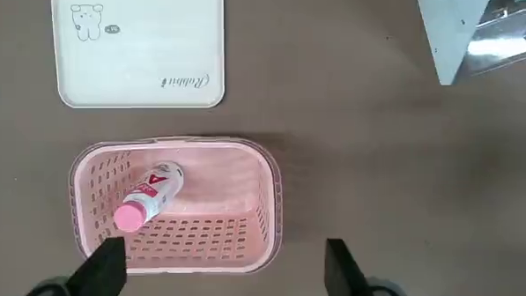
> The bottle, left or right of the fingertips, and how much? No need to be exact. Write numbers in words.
left by thirteen centimetres
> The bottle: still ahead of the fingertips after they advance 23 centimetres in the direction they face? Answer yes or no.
yes
